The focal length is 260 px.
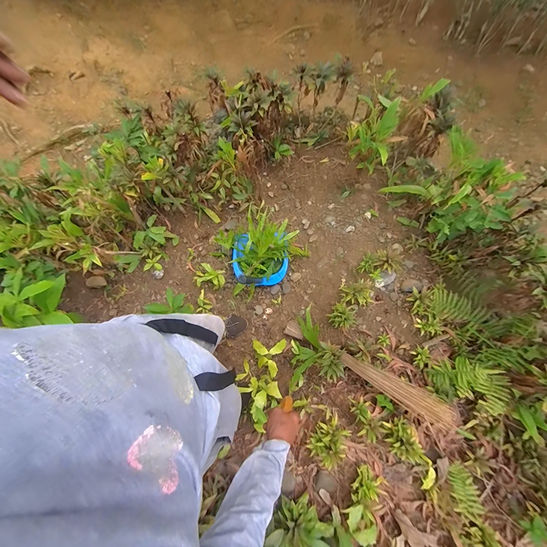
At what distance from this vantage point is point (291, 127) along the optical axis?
5.488ft

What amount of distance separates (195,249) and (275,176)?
68.9cm

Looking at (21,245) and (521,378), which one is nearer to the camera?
(521,378)

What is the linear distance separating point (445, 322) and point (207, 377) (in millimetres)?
1184

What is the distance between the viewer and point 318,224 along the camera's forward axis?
1.49 meters

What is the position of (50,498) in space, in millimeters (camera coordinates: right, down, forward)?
(-112, 113, 129)

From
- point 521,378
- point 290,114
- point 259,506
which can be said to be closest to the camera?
point 259,506

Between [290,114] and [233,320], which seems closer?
[233,320]

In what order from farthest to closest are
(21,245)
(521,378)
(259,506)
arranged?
(21,245)
(521,378)
(259,506)

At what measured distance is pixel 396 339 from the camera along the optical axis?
1.24 meters

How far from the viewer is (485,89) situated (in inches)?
78.36

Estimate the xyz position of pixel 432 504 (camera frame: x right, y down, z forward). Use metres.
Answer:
(0.667, 0.972, 1.078)

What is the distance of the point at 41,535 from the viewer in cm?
12.1

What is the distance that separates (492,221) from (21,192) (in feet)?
6.68

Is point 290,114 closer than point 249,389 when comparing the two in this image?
No

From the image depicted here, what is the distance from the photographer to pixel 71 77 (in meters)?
1.99

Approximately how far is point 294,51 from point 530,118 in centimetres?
191.2

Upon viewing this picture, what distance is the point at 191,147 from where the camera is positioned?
4.112ft

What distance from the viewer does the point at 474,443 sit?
44.28 inches

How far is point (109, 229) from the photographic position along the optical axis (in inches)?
52.34

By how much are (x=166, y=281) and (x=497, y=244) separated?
1.57 metres

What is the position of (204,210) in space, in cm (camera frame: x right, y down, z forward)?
(-41.7, -38.4, 155.4)

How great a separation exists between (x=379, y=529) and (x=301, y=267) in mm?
1183
